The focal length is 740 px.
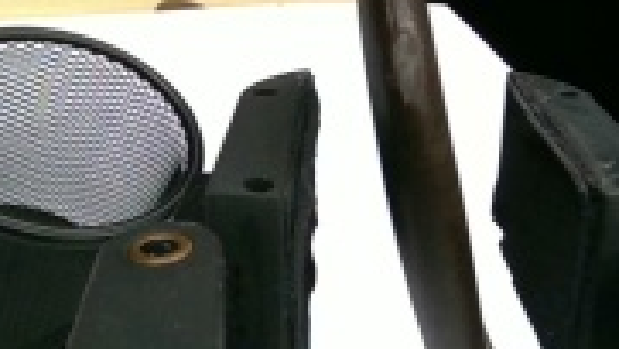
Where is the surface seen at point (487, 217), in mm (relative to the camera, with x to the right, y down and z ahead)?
(111, 26, 457)

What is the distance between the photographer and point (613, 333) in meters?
0.085

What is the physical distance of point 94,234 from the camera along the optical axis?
8.27 inches

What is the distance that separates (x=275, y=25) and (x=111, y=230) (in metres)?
0.318

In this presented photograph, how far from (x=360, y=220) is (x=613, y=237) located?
1.080ft

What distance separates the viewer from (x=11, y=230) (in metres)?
0.203

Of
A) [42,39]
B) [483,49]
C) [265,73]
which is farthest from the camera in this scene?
[483,49]

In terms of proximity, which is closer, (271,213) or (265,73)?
(271,213)

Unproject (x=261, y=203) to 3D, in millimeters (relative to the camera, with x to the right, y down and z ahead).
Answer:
(-5, 3, 79)

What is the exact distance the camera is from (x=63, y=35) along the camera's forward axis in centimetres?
25.9

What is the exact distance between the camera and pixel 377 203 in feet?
1.394

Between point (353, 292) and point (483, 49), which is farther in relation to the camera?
point (483, 49)

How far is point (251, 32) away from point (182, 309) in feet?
1.424

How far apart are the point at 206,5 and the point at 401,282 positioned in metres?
0.250

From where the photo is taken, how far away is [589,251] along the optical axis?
8.1 centimetres

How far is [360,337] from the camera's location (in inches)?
14.00

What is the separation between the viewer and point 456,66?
0.571m
